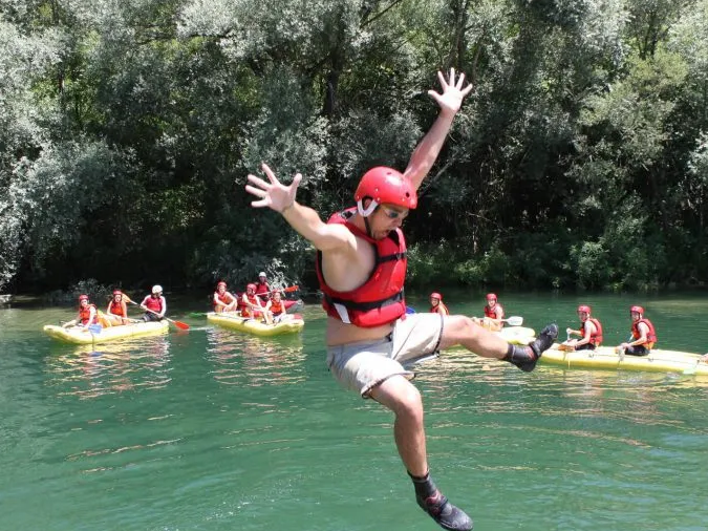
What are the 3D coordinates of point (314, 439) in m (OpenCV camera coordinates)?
(-0.47, 2.04, 10.31)

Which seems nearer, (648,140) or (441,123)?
(441,123)

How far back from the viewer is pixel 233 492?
8.68 meters

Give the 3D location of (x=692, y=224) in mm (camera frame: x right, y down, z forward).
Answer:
(10429, -1272, 27356)

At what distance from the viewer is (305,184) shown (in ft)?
78.5

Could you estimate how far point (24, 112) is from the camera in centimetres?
2276

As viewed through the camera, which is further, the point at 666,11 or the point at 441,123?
the point at 666,11

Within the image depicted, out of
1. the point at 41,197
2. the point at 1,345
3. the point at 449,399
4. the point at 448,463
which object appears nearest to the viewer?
the point at 448,463

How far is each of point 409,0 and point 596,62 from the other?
5428 mm

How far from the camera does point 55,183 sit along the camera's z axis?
22.7m

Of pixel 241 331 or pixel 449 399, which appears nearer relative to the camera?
pixel 449 399

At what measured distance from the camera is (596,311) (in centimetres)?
2108

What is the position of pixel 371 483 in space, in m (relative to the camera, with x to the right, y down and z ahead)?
(0.18, 2.18, 8.79)

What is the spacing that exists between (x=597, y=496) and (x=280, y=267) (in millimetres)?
16132

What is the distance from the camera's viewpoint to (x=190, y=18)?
2120 centimetres

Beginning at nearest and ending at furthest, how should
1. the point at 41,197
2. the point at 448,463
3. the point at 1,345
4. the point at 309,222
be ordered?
the point at 309,222
the point at 448,463
the point at 1,345
the point at 41,197

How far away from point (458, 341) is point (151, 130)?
899 inches

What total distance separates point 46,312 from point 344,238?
20.1 m

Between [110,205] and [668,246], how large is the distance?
16.8m

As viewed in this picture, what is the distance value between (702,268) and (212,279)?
1428 cm

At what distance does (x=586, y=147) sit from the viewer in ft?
85.4

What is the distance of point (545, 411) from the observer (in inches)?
452

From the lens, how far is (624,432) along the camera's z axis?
410 inches
